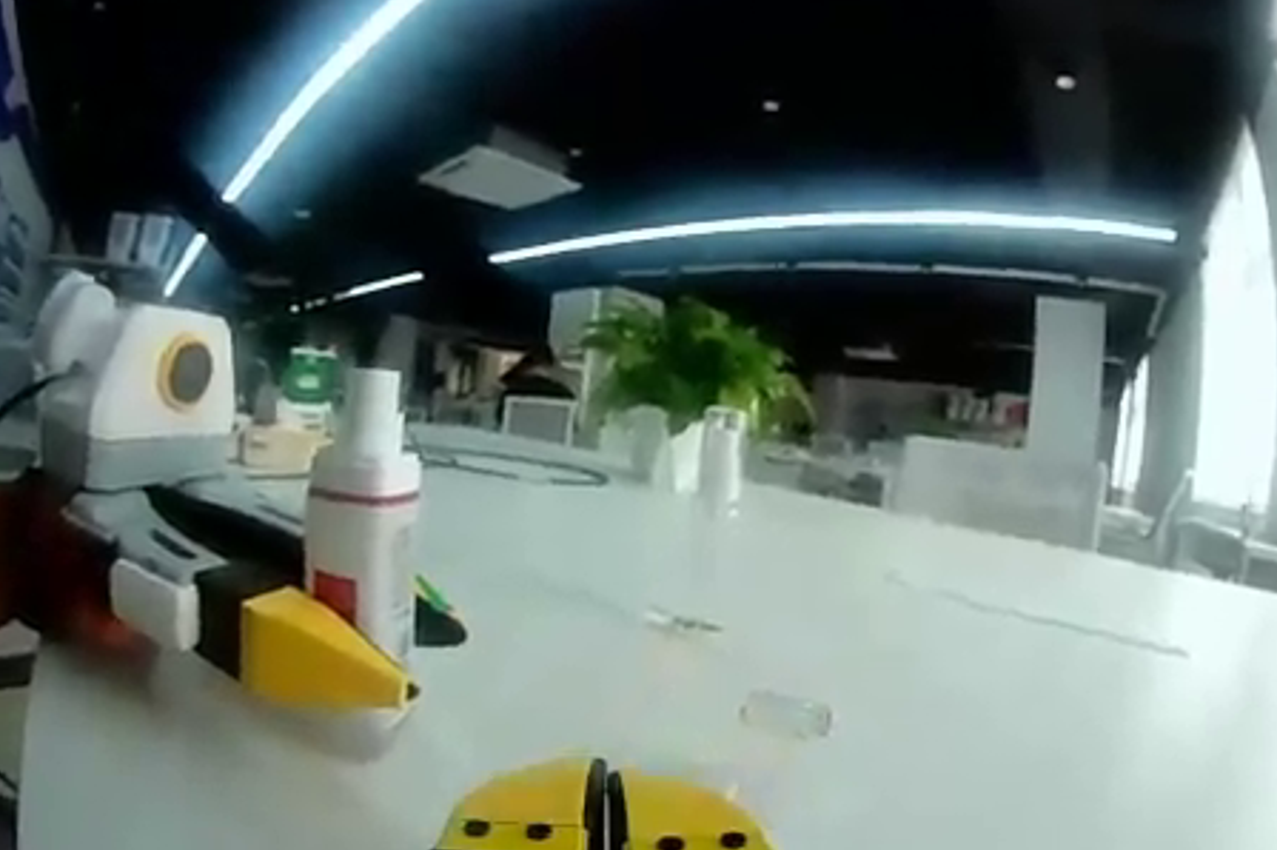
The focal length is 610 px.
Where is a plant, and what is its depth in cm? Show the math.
Pixel: (688, 357)
Edge pixels: (694, 300), (698, 420)
Span in the image = √((698 − 694)² + (420 − 300)²) = 120 px
True span ≈ 19.3 cm
Distance from the camera = focal length × true span ÷ span in the image = 610 × 19.3 ÷ 120 = 98.1 cm
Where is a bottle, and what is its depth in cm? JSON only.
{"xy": [363, 477], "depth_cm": 15.1}
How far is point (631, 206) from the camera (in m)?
4.229
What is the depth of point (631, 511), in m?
0.716
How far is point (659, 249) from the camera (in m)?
4.764
